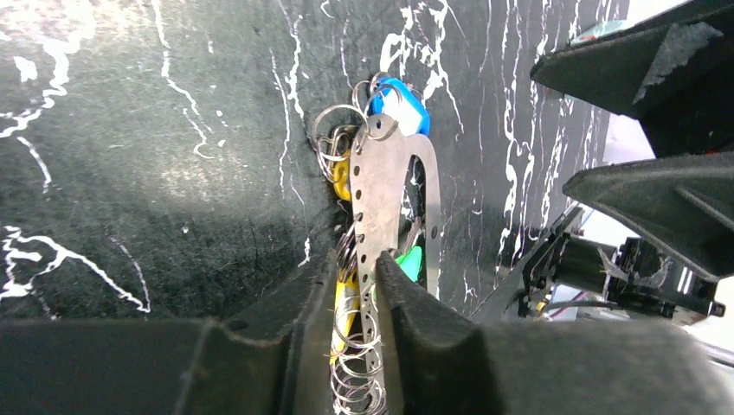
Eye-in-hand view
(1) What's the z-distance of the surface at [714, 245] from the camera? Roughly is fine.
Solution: 0.16 m
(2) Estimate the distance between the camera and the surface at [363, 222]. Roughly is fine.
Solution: 0.17 m
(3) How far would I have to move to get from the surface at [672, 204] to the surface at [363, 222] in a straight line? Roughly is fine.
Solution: 0.12 m
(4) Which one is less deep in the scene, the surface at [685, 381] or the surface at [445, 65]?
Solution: The surface at [685, 381]
